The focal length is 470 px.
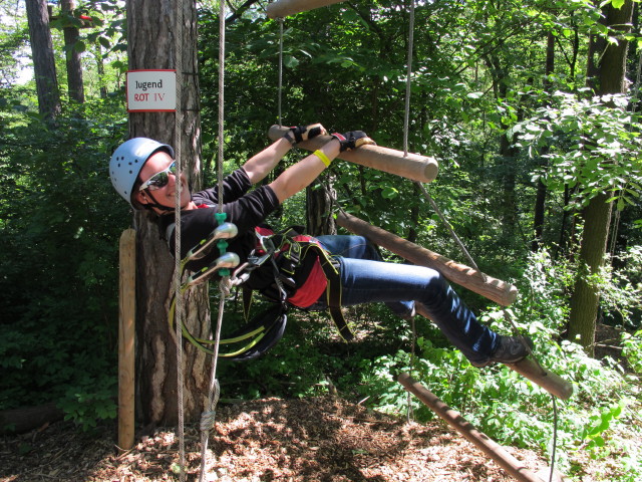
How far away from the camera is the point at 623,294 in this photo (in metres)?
5.45

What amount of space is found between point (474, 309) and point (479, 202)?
13.9 ft

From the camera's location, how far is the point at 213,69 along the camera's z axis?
4426 millimetres

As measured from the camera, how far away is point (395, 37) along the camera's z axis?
14.8 feet

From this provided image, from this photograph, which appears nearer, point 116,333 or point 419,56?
point 116,333

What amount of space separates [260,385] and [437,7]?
384 cm

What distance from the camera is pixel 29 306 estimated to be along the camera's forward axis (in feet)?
12.1

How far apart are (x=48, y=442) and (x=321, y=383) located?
2283mm

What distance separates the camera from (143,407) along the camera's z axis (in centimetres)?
321

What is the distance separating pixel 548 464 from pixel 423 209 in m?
2.48

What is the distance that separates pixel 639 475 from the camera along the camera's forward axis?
276cm

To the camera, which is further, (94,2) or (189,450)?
(94,2)

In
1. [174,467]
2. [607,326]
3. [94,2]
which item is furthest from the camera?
[607,326]

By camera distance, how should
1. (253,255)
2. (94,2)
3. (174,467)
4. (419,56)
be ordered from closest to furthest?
(253,255)
(174,467)
(94,2)
(419,56)

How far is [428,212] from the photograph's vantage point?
4941 mm

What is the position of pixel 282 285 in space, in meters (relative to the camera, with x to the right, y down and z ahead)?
(-0.18, 0.21, 2.24)

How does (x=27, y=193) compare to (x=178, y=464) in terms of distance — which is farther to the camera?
(x=27, y=193)

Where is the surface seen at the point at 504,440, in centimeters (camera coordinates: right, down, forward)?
(125, 136, 321)

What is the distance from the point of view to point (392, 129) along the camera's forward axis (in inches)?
192

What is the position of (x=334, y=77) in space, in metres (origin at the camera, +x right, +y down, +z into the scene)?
(0.13, -1.54, 4.45)

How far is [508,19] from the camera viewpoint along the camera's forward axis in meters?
4.75

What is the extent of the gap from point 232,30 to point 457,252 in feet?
16.3

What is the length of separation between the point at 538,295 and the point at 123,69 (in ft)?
14.8
